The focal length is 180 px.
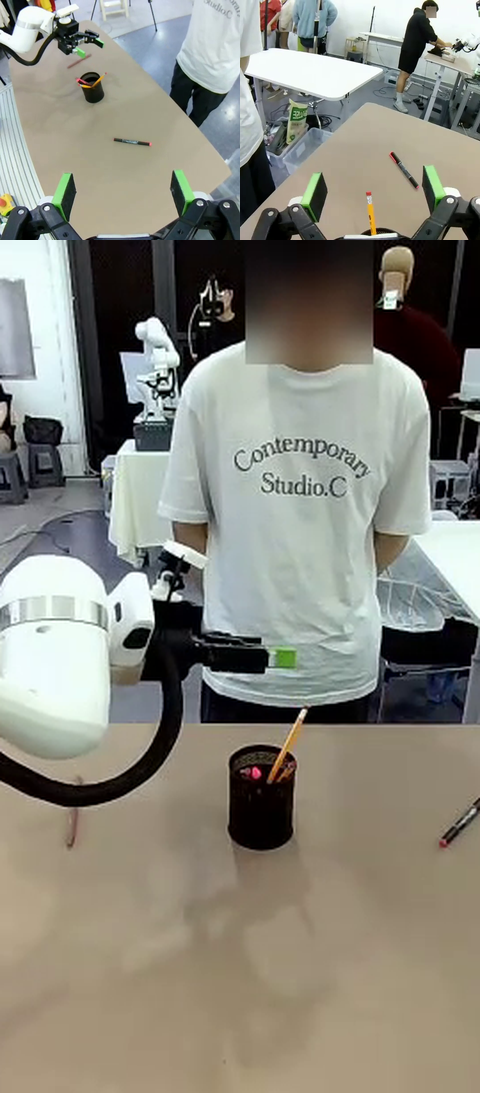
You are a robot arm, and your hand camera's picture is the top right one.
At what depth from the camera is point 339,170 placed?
1.452 ft

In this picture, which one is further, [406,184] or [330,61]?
[330,61]

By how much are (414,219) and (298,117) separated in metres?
1.522

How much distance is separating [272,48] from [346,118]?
1.116 meters

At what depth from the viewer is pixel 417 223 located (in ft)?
1.093

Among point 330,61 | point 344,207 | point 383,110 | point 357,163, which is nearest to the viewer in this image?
point 344,207

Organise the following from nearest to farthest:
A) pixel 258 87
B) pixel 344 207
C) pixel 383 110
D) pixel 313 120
pixel 344 207 → pixel 383 110 → pixel 258 87 → pixel 313 120

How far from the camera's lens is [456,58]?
2278mm

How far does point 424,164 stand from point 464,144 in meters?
0.231

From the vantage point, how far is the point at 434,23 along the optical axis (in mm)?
3029

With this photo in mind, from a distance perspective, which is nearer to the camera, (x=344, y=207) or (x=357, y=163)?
(x=344, y=207)

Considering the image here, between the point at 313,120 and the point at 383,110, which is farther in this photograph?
the point at 313,120

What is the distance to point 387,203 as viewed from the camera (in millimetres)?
375

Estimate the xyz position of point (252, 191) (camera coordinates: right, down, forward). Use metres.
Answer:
(-0.441, 0.282, 0.604)

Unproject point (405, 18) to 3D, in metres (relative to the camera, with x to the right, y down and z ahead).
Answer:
(0.952, -2.199, 3.421)

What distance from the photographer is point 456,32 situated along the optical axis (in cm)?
291.0

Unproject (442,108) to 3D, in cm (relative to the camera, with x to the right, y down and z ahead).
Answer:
(110.7, -16.2, 226.2)

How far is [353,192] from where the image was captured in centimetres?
39.2

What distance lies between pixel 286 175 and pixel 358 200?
1290 millimetres

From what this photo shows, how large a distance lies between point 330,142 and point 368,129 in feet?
0.476

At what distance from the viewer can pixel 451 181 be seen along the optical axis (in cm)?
43.9

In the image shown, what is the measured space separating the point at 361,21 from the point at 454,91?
273.2 cm

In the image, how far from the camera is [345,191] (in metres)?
0.392
